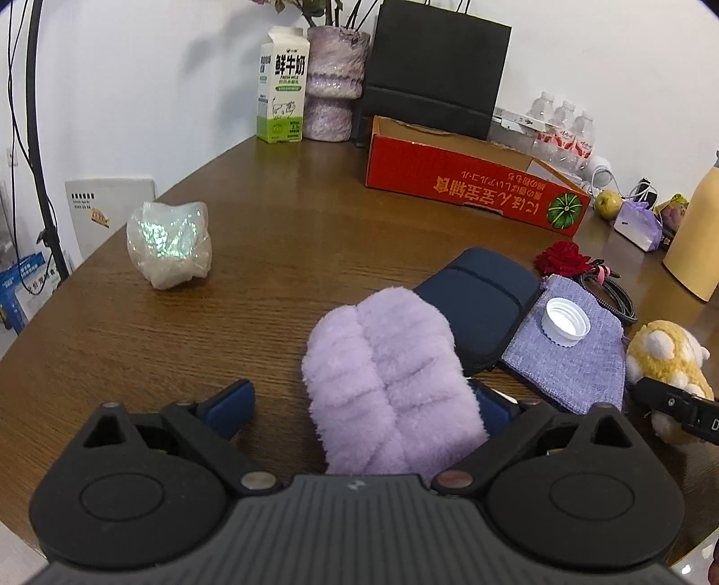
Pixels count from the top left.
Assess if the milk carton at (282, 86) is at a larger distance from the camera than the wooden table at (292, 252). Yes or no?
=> yes
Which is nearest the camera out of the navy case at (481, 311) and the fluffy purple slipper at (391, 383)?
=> fluffy purple slipper
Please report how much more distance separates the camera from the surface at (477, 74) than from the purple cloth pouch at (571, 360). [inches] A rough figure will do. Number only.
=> 12
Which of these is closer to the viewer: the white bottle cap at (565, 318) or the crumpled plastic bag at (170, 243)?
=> crumpled plastic bag
